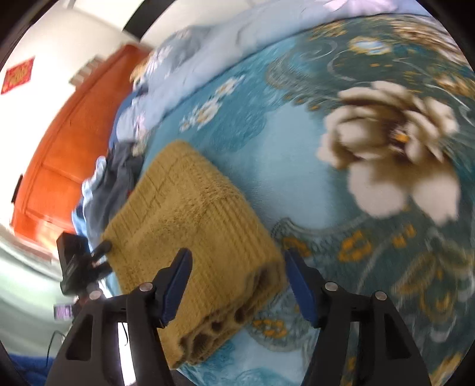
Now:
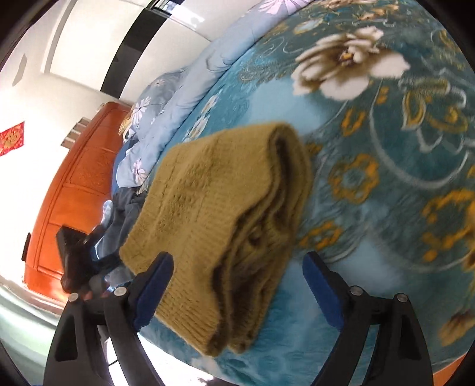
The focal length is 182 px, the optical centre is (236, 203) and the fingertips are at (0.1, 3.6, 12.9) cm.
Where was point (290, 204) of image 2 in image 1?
[255, 299]
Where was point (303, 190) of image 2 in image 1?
[273, 290]
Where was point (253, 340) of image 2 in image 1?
[204, 360]
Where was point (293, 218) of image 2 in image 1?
[255, 307]
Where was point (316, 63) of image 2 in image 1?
[361, 120]
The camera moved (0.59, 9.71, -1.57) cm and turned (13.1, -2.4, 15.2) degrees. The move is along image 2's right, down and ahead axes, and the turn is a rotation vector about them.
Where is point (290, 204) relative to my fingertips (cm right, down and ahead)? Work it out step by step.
In image 1: (255, 299)
Lens distortion: too large to triangulate
Estimated depth ≈ 12.6 cm
Right of the camera = (x - centre x) · depth / focal length = (290 - 236) · 12.6 / 182 = 3.7 cm
Down from the camera = (y - centre y) · depth / focal length = (204 - 203) · 12.6 / 182 = 0.1 cm
From the fingertips = (right, down, depth) - fingertips = (3.7, 0.1, 12.6) - (0.1, 3.6, 12.9) = (3.6, -3.5, -0.3) cm
Between the fingers? no
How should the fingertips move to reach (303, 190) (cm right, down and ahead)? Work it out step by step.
In image 1: (273, 290)
Lens distortion: significant, but it mostly cancels in the depth
With the camera's turn undone = (273, 290) rotated by (-13.1, 2.4, -15.2) degrees = (318, 333)
Disparity in y = 333 - 190 = 143 px
Pixels from centre = 333 - 203 = 130 px
Depth = (focal length · move down - pixels from centre · move ahead) / disparity = (182 · 9.71 - 130 · (-1.57)) / 143 = (1767.22 - (-204.1)) / 143 = 1971.32 / 143 = 13.8 cm
Right of the camera ≈ 5.3 cm
Down from the camera ≈ -1.0 cm
From the fingertips = (right, down, depth) - fingertips = (5.3, -1.0, 13.8) - (0.1, 3.6, 12.9) = (5.2, -4.6, 0.9) cm
Between the fingers? no
